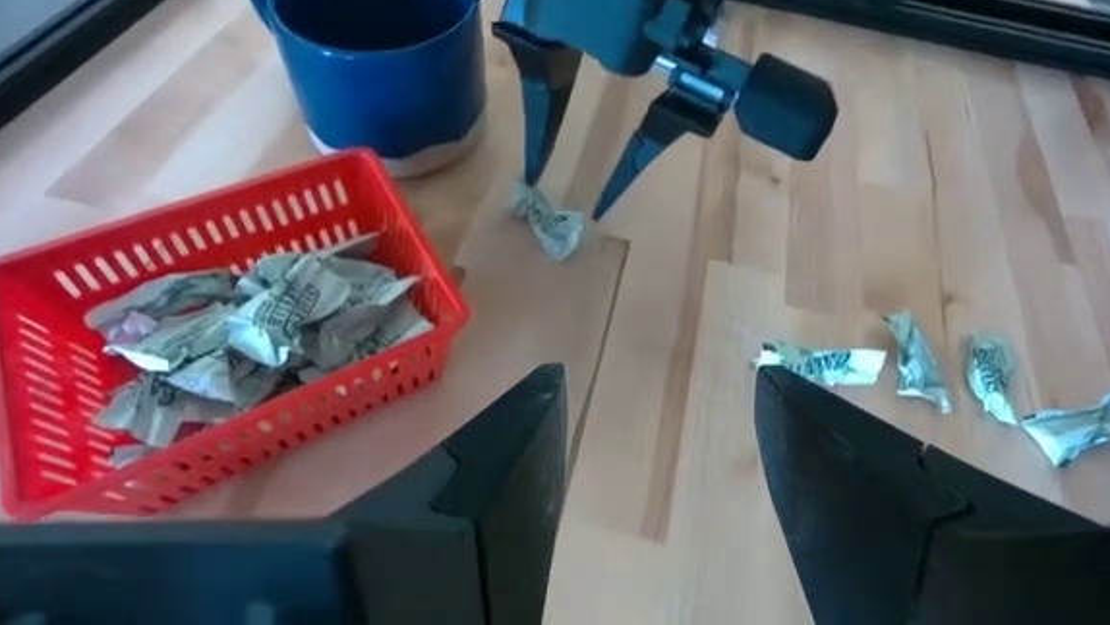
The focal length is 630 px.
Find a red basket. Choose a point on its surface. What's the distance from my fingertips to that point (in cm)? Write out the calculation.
Where the fingertips would meet: pixel (664, 392), depth ≈ 11.0 cm
Red basket: pixel (323, 202), depth ≈ 29.6 cm
Ahead = object depth − fingertip depth = 29.6 − 11.0 = 18.6 cm
Right of the fingertips ≈ -14.4 cm
Down from the fingertips ≈ -5.7 cm
Distance = √(ahead² + right² + down²) = √(18.6² + (-14.4)² + (-5.7)²) = 24.2 cm
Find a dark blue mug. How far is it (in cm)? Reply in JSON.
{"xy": [376, 33], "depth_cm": 37.1}
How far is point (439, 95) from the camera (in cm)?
32.2
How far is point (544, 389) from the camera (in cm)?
9.4
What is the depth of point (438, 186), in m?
0.357
